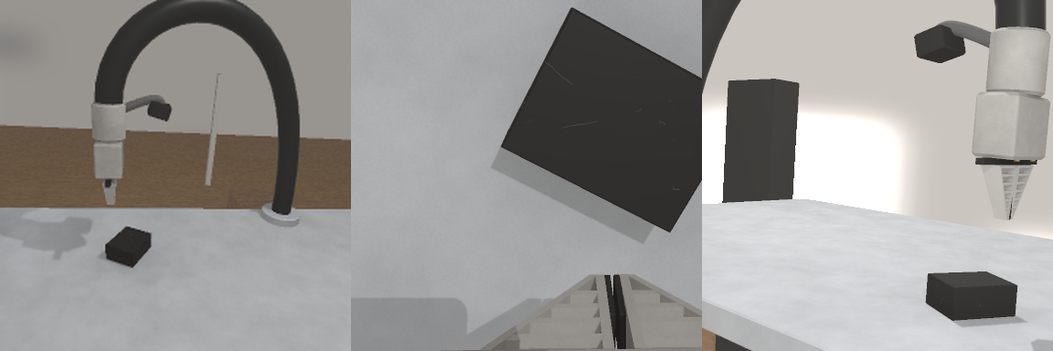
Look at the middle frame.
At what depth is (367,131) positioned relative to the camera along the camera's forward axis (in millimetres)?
259

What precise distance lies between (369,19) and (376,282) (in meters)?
0.112

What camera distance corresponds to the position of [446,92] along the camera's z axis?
0.830ft

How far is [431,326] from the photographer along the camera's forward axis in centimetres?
28.0

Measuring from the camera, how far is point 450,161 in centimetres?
26.0

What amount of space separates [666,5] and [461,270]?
0.140 metres

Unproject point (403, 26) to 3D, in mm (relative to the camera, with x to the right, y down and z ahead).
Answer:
(-48, -59, 247)

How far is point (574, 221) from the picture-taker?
26.4 cm

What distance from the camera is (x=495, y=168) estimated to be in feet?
0.853

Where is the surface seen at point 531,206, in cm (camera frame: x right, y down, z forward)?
(0.2, 1.3, 26.3)

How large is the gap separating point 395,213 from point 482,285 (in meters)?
0.049

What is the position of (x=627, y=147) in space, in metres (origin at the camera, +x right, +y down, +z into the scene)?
(0.037, -0.010, 0.222)

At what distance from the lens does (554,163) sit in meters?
0.225

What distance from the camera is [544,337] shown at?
13.0cm

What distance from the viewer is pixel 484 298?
27.5 cm

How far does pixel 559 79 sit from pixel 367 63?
83 mm
